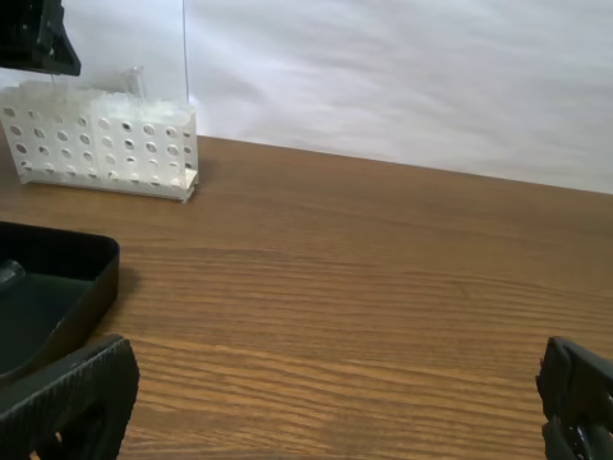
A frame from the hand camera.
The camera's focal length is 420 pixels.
* **farther one between point (327,281) and point (586,81):** point (586,81)
* **farther one between point (434,267) and point (100,302):** point (434,267)
* **point (100,302) to point (240,74) dist (m):** 0.383
* **distance camera to point (402,61) (m):** 0.547
* **depth at point (568,26) (m):** 0.500
* **point (240,74) camera range (m):** 0.580
